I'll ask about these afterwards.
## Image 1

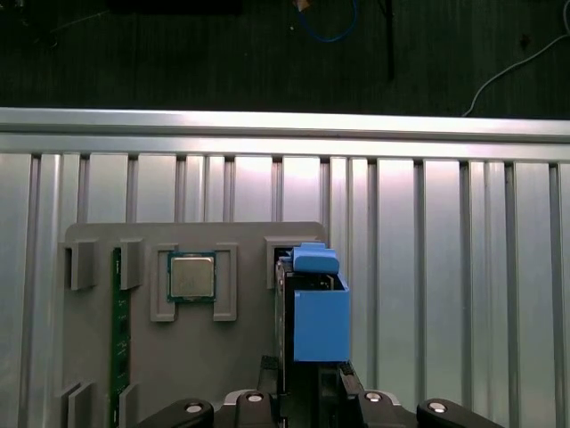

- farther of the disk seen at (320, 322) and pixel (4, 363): pixel (4, 363)
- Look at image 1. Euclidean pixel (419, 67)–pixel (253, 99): 55.3 cm
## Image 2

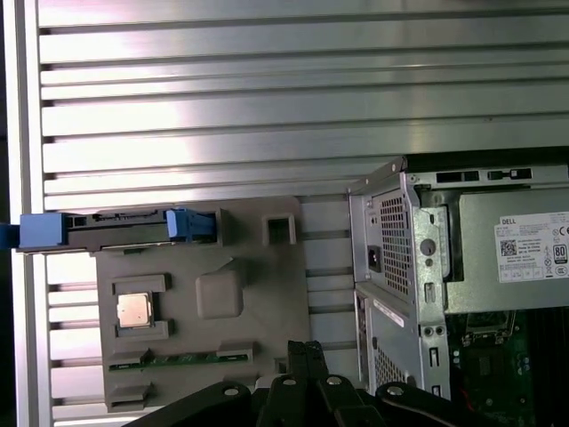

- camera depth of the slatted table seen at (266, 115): 38.0 cm
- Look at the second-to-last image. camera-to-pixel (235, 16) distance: 112.3 cm
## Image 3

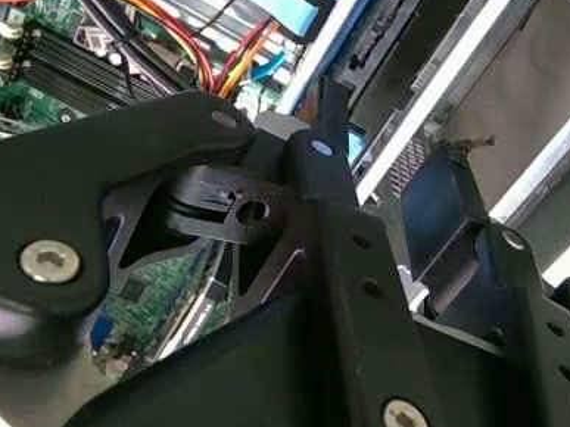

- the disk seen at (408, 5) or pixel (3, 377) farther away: the disk seen at (408, 5)
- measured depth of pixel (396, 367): 7.0 cm
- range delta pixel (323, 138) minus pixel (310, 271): 3.0 cm
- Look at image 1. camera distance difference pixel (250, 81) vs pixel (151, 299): 84.6 cm
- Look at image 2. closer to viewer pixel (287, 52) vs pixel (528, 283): pixel (528, 283)
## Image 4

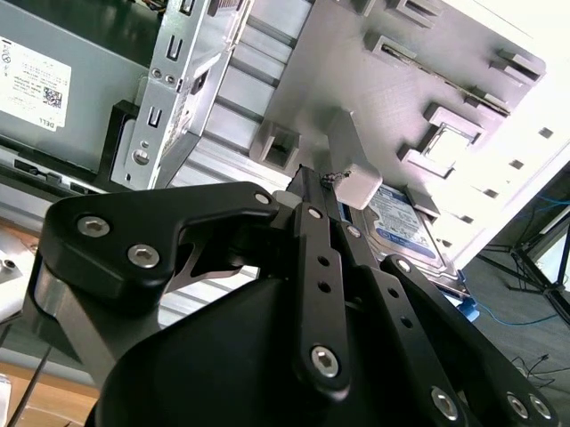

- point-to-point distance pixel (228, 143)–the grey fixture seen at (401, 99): 17.9 cm
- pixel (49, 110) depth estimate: 20.2 cm
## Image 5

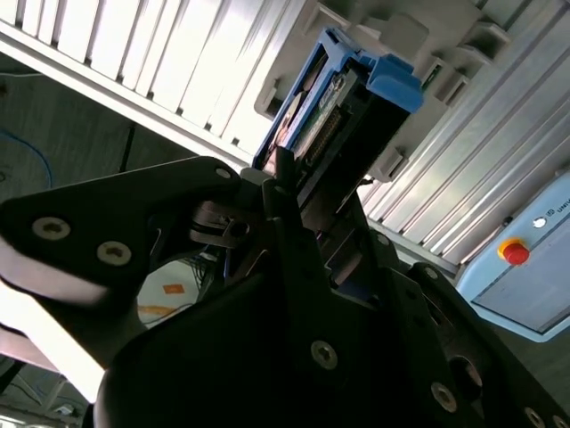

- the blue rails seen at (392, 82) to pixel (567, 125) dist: 46.0 cm
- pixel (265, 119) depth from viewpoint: 44.8 cm
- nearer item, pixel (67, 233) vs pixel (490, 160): pixel (67, 233)
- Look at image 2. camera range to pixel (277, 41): 38.2 cm
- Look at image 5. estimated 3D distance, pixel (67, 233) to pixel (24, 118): 160.0 cm
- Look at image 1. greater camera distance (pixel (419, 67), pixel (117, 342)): pixel (419, 67)
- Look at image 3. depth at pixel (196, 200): 10.7 cm
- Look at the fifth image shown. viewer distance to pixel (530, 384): 9.0 cm
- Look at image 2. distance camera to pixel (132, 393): 34.0 cm
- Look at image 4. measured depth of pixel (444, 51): 31.3 cm
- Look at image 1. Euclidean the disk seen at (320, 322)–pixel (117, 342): 19.4 cm
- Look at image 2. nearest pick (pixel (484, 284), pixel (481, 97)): pixel (484, 284)
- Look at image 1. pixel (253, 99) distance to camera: 110.8 cm
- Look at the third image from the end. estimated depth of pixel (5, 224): 7.1 cm
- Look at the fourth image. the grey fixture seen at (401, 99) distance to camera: 33.7 cm
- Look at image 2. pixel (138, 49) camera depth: 37.9 cm
